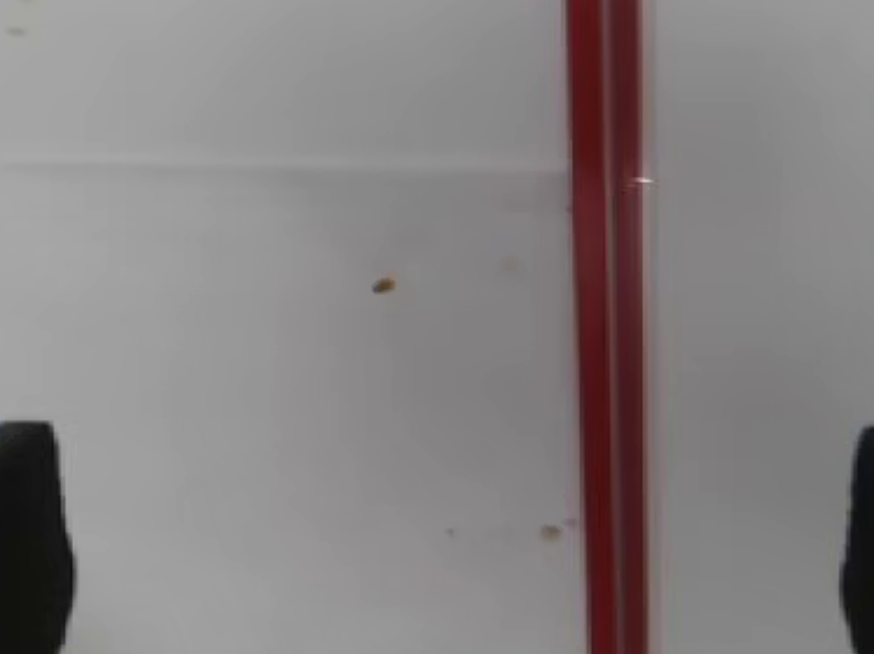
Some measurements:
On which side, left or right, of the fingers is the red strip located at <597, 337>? Right
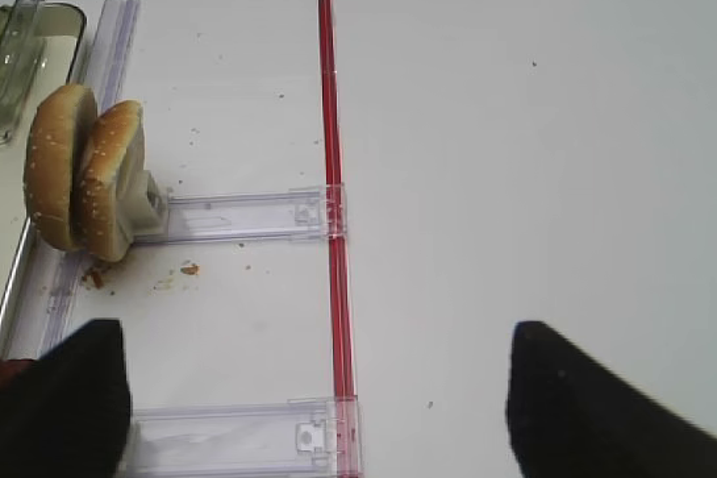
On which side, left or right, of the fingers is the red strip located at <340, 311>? Right
